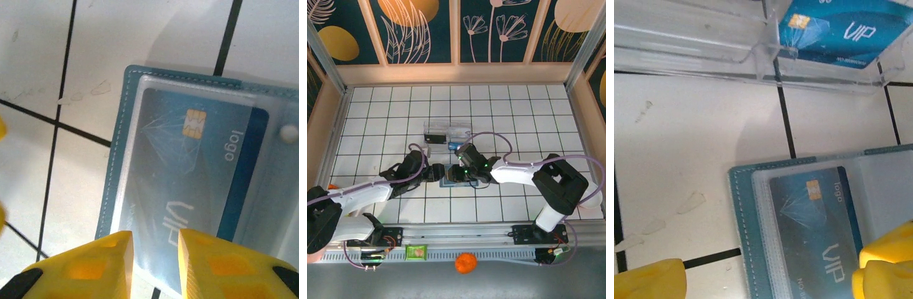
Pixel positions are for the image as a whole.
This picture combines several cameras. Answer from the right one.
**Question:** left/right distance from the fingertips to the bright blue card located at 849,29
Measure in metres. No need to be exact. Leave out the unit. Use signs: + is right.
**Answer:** 0.05

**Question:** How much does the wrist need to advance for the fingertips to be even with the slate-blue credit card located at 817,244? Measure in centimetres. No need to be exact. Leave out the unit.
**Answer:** 6

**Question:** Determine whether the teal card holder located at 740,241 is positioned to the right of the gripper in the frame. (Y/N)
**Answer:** N.

